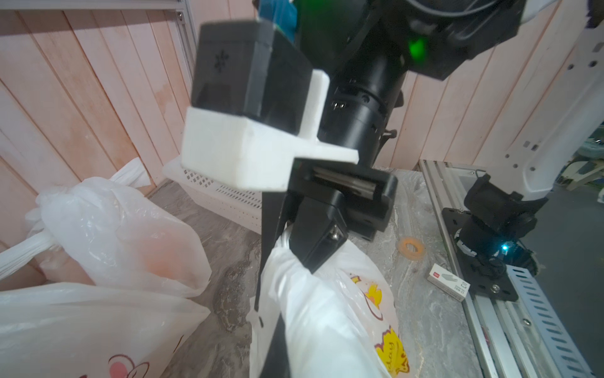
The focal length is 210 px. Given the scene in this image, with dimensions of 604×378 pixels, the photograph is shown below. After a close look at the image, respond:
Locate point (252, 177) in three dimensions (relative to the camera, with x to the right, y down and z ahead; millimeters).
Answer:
(-12, -4, 60)

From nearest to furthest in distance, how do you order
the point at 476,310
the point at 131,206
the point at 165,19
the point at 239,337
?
the point at 131,206
the point at 239,337
the point at 476,310
the point at 165,19

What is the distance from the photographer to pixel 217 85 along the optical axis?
0.197ft

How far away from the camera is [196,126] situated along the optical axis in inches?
2.54

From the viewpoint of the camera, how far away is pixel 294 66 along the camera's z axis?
0.064m

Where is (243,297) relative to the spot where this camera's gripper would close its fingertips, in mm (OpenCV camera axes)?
(-88, 112, 258)

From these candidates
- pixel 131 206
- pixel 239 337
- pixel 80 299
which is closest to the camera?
pixel 80 299

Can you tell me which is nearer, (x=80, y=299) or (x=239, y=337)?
(x=80, y=299)

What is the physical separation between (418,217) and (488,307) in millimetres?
195

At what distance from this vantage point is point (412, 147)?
2.131ft

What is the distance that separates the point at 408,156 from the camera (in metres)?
0.668

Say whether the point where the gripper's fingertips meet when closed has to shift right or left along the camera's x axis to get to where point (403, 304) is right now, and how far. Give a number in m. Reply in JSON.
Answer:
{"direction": "right", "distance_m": 0.176}

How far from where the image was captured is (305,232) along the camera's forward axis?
0.117 meters

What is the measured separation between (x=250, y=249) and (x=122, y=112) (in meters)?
0.425

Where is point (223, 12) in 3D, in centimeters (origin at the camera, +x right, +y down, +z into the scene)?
(-19.4, -45.2, 56.4)

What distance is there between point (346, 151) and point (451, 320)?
0.374 metres

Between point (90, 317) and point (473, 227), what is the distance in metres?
0.560

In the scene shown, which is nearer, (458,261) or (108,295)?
(108,295)

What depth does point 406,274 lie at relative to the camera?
38.6cm

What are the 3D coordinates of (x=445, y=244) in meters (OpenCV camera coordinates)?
(0.308, 0.100, 0.437)

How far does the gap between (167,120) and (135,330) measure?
1.796ft

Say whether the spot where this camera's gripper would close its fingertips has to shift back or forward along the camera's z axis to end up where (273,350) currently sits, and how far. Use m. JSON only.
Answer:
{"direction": "back", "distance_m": 0.027}

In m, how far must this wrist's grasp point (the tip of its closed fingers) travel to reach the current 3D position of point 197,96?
0.089

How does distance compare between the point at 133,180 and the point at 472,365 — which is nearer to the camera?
the point at 472,365

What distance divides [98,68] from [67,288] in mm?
446

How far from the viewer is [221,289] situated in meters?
0.364

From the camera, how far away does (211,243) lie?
0.434m
